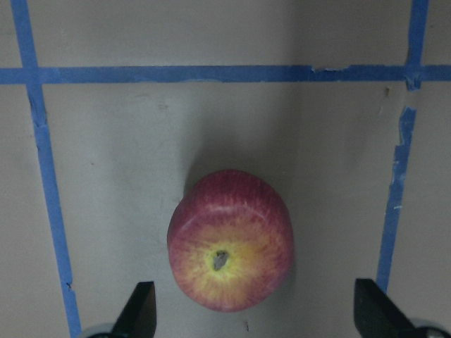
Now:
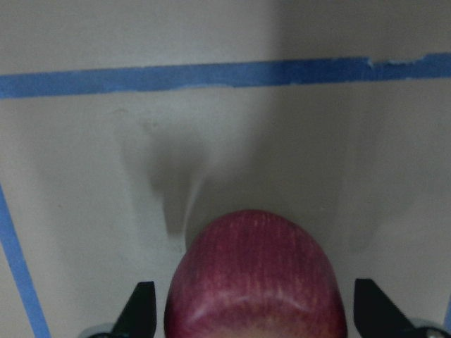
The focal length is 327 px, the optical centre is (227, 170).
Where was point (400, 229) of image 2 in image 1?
[338, 189]
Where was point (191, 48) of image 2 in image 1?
[195, 55]
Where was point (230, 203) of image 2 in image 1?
[217, 166]
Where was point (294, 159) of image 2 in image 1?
[263, 134]
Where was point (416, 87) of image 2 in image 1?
[344, 87]
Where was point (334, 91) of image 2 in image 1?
[289, 87]
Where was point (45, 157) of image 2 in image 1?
[87, 126]
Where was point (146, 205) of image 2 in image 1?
[156, 165]
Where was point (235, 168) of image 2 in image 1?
[221, 140]
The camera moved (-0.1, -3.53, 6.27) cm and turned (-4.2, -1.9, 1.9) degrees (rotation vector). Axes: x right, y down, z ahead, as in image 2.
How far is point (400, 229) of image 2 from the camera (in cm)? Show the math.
In image 1: (338, 189)
Lens distortion: small
With the camera's turn undone = (338, 189) rotated by (4.2, 1.9, -1.9) degrees = (350, 161)
Parallax in y = 161 - 229 = -68 px
Pixels from centre = 161 - 170 = -9 px
Depth = (focal length * move down - pixels from centre * move ahead) / parallax = (327 * (-3.53) - (-9) * 6.27) / (-68) = (-1154.31 - (-56.43)) / (-68) = -1097.88 / (-68) = 16.1 cm
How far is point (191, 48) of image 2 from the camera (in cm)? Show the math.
In image 1: (195, 55)
Lens distortion: small
With the camera's turn undone = (195, 55) rotated by (4.2, 1.9, -1.9) degrees = (201, 29)
Parallax in y = 29 - 48 = -19 px
Pixels from centre = 29 - 170 = -141 px
Depth = (focal length * move down - pixels from centre * move ahead) / parallax = (327 * (-3.53) - (-141) * 6.27) / (-19) = (-1154.31 - (-884.07)) / (-19) = -270.24 / (-19) = 14.2 cm
